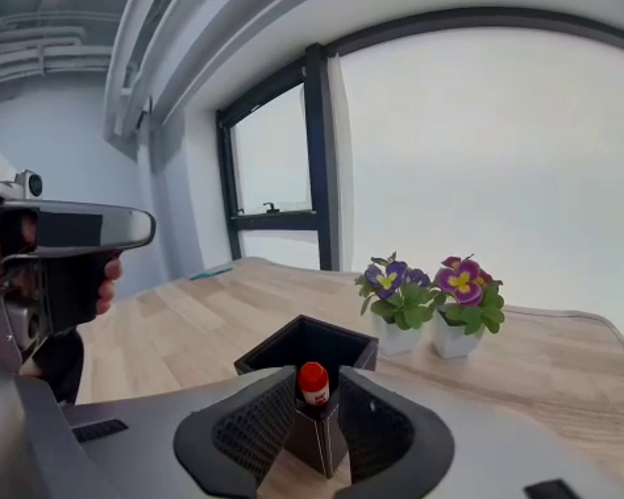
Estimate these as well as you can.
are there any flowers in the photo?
yes, there are

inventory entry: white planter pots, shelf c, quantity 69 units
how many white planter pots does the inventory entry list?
69 units

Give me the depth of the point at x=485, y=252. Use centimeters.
The point at x=485, y=252 appears at a camera distance of 62.5 cm.

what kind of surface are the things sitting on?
they're on a light wood-grain table.

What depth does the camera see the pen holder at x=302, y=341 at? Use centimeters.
The distance between the lens and the pen holder at x=302, y=341 is 19.5 cm.

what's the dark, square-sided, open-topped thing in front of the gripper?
it's a black box.

